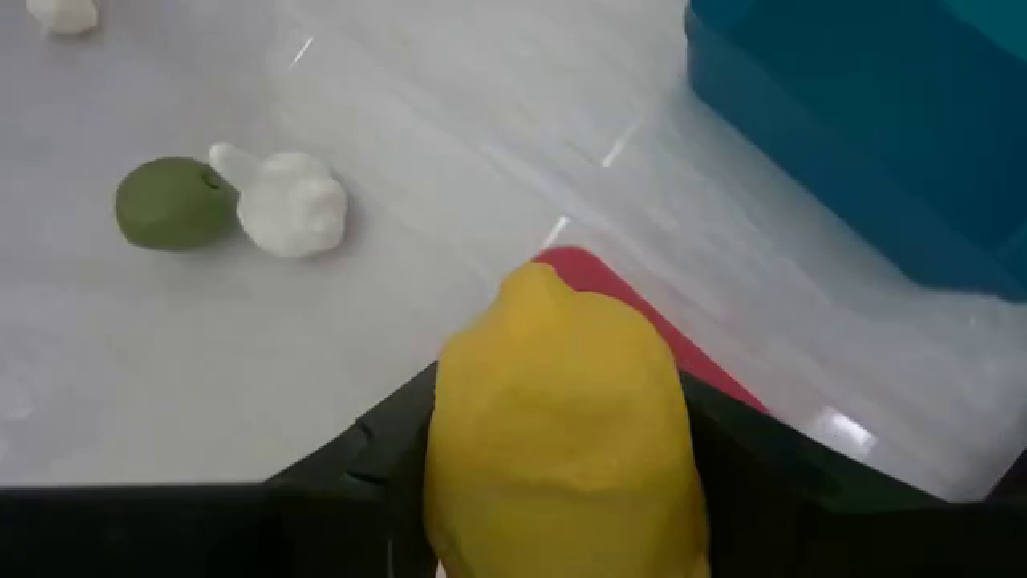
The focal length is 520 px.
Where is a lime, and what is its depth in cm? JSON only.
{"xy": [177, 199], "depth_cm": 26.8}
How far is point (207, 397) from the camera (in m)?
0.294
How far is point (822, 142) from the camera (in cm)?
20.6
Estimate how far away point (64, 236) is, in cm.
32.0
